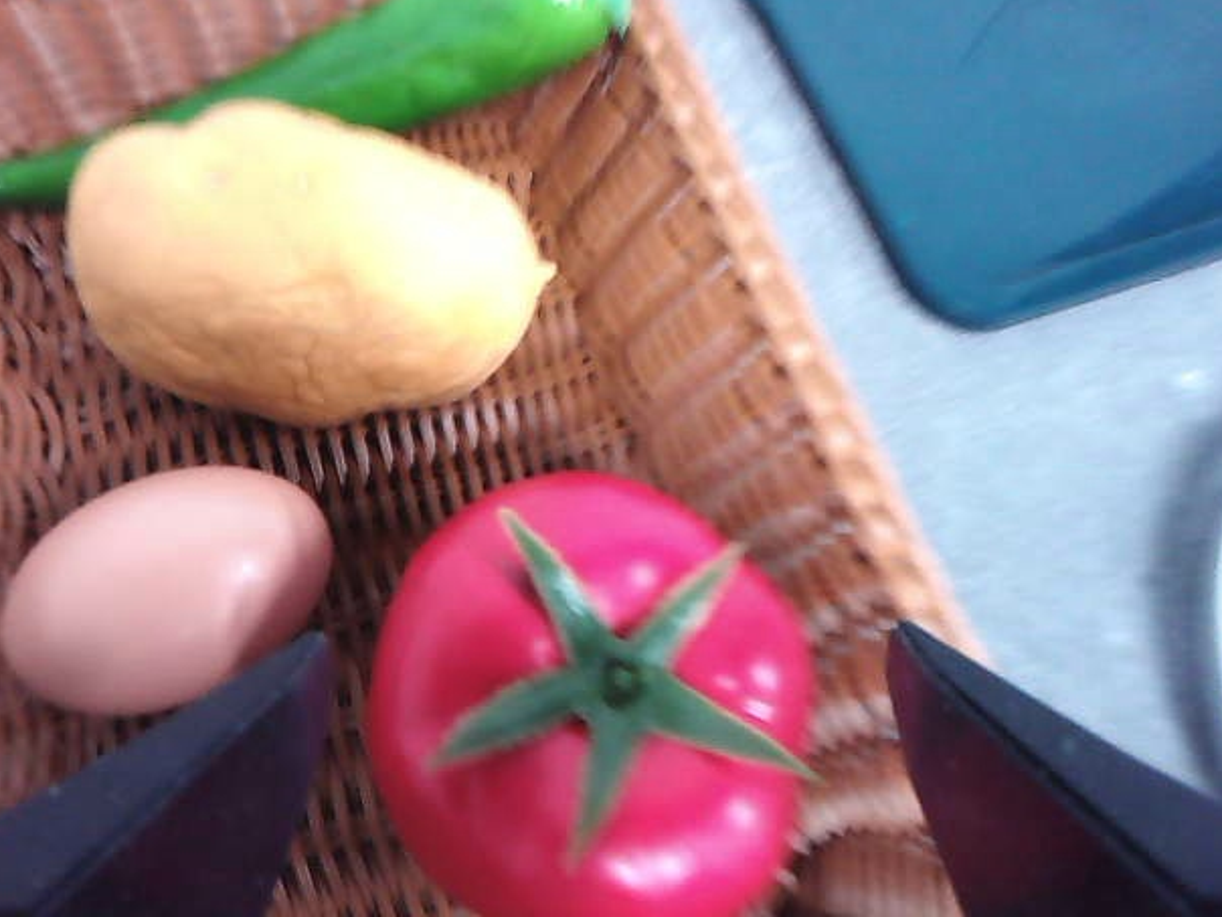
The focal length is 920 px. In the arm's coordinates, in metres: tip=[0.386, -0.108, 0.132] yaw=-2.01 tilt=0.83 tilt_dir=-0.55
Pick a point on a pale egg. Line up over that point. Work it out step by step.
Pale egg: at (156, 586)
Where the gripper would land: (606, 685)
Gap right in the image ≈ -0.080 m
Gap up in the image ≈ 0.023 m
Image right, in the arm's axes = (cos(yaw), sin(yaw)) = (cos(-2.01), sin(-2.01)) = (-0.425, -0.905)
Image up, in the arm's axes = (-sin(yaw), cos(yaw)) = (0.905, -0.425)
Move = gap right × image right + gap up × image up = -0.080 × (-0.425, -0.905) + 0.023 × (0.905, -0.425) = (0.055, 0.063) m
New position = tip + move = (0.386, -0.108) + (0.055, 0.063) = (0.441, -0.045) m
Length of the move = √(0.055² + 0.063²) = 0.084 m
Already lined up (within 0.02 m)? 0.084 ≥ 0.02, so no
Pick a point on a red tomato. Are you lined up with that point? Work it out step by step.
Red tomato: at (593, 695)
Where the gripper would land: (606, 685)
Gap right in the image ≈ -0.002 m
Gap up in the image ≈ -0.001 m
Image right, in the arm's axes = (cos(yaw), sin(yaw)) = (cos(-2.01), sin(-2.01)) = (-0.425, -0.905)
Image up, in the arm's axes = (-sin(yaw), cos(yaw)) = (0.905, -0.425)
Move = gap right × image right + gap up × image up = -0.002 × (-0.425, -0.905) + (-0.001) × (0.905, -0.425) = (0.000, 0.002) m
New position = tip + move = (0.386, -0.108) + (0.000, 0.002) = (0.386, -0.106) m
Length of the move = √(0.000² + 0.002²) = 0.002 m
Lined up (within 0.02 m)? 0.002 < 0.02, so yes
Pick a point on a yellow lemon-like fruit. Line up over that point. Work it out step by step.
Yellow lemon-like fruit: at (294, 260)
Where the gripper would land: (606, 685)
Gap right in the image ≈ -0.059 m
Gap up in the image ≈ 0.082 m
Image right, in the arm's axes = (cos(yaw), sin(yaw)) = (cos(-2.01), sin(-2.01)) = (-0.425, -0.905)
Image up, in the arm's axes = (-sin(yaw), cos(yaw)) = (0.905, -0.425)
Move = gap right × image right + gap up × image up = -0.059 × (-0.425, -0.905) + 0.082 × (0.905, -0.425) = (0.099, 0.019) m
New position = tip + move = (0.386, -0.108) + (0.099, 0.019) = (0.485, -0.089) m
Length of the move = √(0.099² + 0.019²) = 0.101 m
Already lined up (within 0.02 m)? 0.101 ≥ 0.02, so no
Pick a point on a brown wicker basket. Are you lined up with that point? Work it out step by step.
Brown wicker basket: at (729, 330)
Where the gripper would land: (606, 685)
Gap right in the image ≈ 0.030 m
Gap up in the image ≈ 0.082 m
Image right, in the arm's axes = (cos(yaw), sin(yaw)) = (cos(-2.01), sin(-2.01)) = (-0.425, -0.905)
Image up, in the arm's axes = (-sin(yaw), cos(yaw)) = (0.905, -0.425)
Move = gap right × image right + gap up × image up = 0.030 × (-0.425, -0.905) + 0.082 × (0.905, -0.425) = (0.061, -0.062) m
New position = tip + move = (0.386, -0.108) + (0.061, -0.062) = (0.447, -0.170) m
Length of the move = √(0.061² + (-0.062)²) = 0.087 m
Lined up (within 0.02 m)? 0.087 ≥ 0.02, so no
